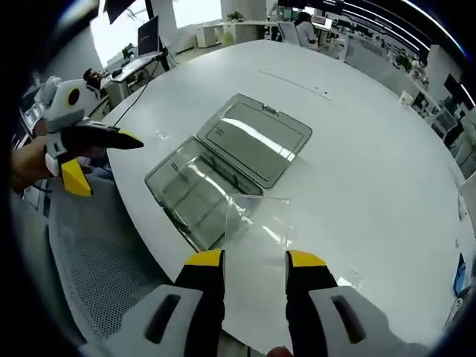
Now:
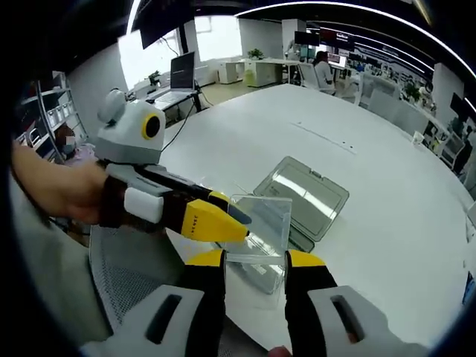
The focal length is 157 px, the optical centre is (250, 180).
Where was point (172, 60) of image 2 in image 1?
[139, 28]
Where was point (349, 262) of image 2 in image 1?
[319, 221]
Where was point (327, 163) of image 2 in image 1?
[294, 107]
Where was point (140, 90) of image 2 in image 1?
[114, 65]
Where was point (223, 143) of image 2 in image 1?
[181, 96]
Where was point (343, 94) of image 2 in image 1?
[327, 55]
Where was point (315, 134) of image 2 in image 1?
[284, 80]
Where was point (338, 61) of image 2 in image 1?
[323, 23]
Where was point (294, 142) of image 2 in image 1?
[258, 87]
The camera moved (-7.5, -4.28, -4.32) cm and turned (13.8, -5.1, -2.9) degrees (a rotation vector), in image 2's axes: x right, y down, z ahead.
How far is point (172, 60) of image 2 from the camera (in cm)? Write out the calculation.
Same point in image 1: (139, 28)
Lens distortion: too large to triangulate
Depth ~ 70.7 cm
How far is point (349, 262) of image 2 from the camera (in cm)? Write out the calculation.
Same point in image 1: (319, 221)
Lens distortion: too large to triangulate
Depth ~ 23.7 cm
